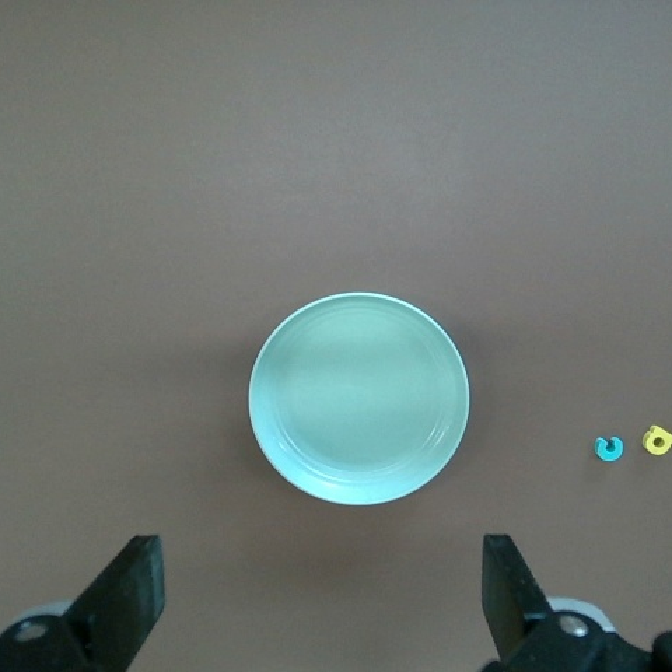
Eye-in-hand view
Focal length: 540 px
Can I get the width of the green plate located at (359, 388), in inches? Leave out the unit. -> 7.7
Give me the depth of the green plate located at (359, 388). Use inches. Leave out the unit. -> 20.0
